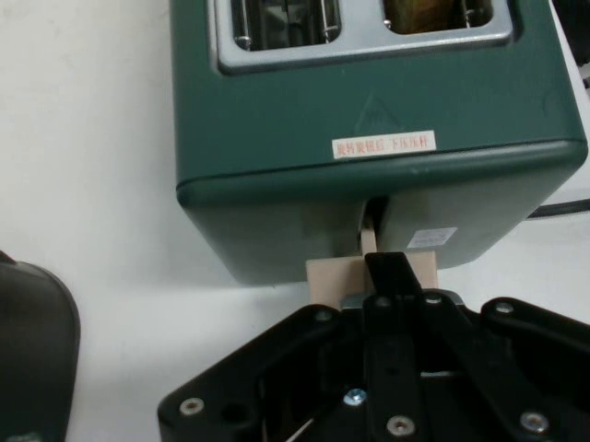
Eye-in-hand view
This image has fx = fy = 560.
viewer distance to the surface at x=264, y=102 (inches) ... 6.4
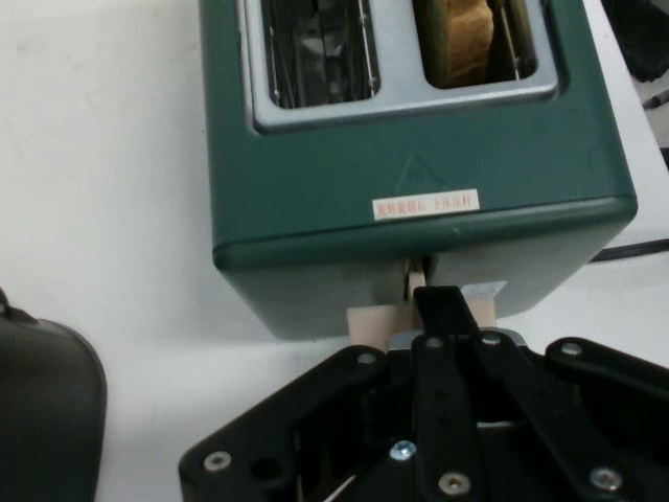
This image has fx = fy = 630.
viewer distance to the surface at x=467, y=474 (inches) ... 3.7
